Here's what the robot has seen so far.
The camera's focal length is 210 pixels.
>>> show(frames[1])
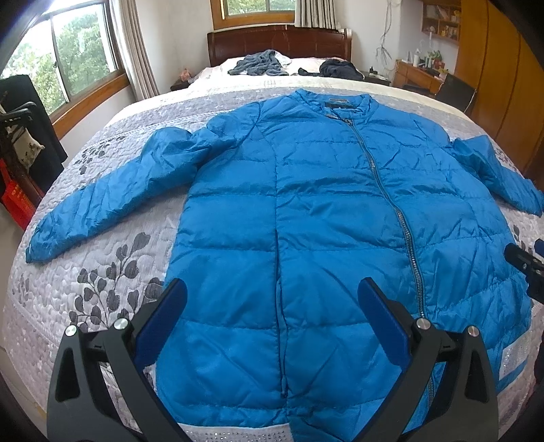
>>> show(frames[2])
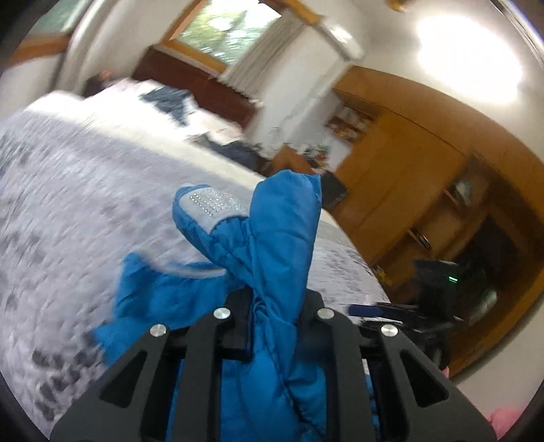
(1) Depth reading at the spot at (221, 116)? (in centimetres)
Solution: 249.9 centimeters.
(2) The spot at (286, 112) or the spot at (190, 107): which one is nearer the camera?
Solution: The spot at (190, 107).
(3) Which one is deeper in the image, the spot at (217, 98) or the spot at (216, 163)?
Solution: The spot at (217, 98).
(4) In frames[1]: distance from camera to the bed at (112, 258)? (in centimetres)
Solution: 19.7 centimeters.
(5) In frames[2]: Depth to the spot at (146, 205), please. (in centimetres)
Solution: 33.9 centimeters.
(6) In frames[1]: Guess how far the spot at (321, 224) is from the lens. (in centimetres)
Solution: 18.8 centimeters.
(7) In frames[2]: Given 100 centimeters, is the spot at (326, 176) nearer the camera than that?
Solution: No.
